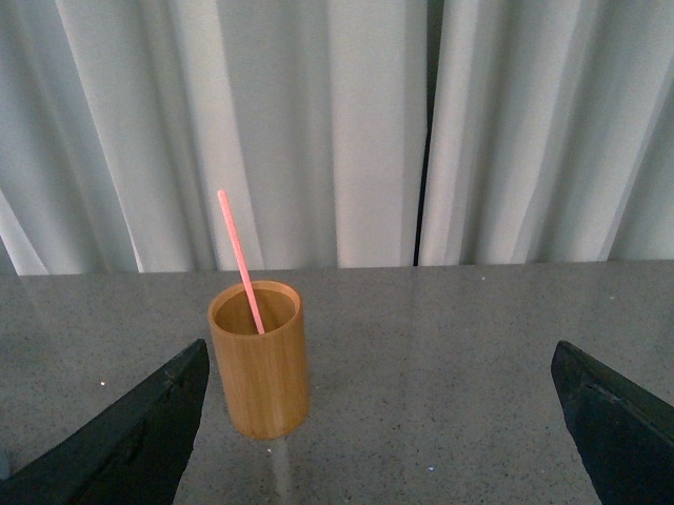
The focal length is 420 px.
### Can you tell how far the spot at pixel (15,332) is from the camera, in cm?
54.0 centimetres

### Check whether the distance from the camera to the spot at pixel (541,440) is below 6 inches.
no

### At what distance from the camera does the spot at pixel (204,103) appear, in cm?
53.2 centimetres

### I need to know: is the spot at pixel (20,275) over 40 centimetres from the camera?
yes

